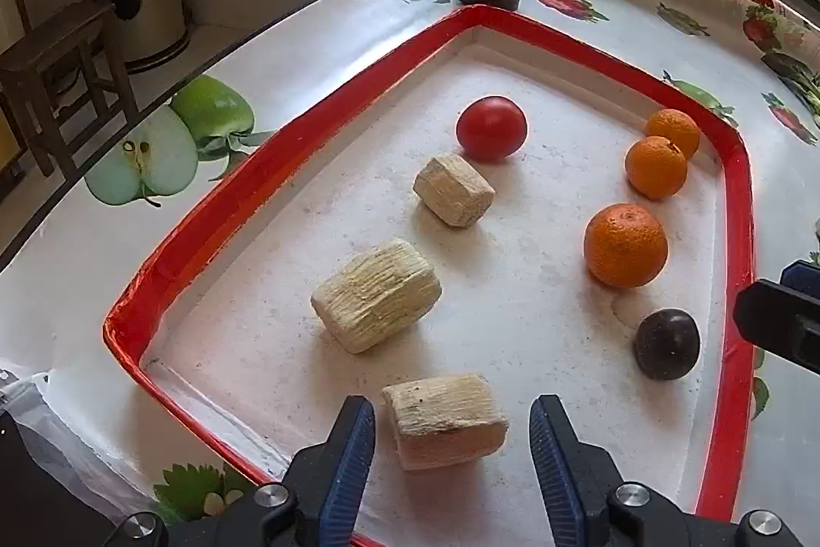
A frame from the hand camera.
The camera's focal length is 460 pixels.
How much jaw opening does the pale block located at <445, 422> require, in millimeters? 30 millimeters.
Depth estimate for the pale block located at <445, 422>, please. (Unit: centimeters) 12.0 centimeters.
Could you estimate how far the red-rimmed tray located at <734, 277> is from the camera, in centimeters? 19.1 centimeters.
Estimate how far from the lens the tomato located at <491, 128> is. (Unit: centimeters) 20.4 centimeters.
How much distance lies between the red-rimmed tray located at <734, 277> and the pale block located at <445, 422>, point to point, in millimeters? 161 millimeters.
